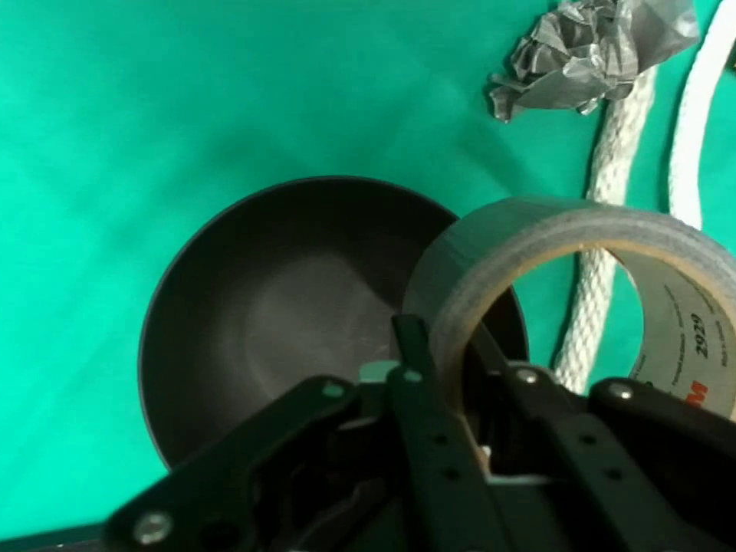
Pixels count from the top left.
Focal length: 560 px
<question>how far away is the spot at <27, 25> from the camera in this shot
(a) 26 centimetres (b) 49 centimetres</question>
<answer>a</answer>
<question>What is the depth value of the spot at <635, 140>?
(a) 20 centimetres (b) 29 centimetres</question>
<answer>b</answer>
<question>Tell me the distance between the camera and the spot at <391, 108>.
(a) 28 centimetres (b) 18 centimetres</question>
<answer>a</answer>
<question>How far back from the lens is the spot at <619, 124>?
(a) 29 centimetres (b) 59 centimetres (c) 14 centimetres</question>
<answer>a</answer>
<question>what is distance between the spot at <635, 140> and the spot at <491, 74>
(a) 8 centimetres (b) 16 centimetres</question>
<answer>a</answer>
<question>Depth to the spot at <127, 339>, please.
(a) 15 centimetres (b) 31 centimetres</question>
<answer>b</answer>
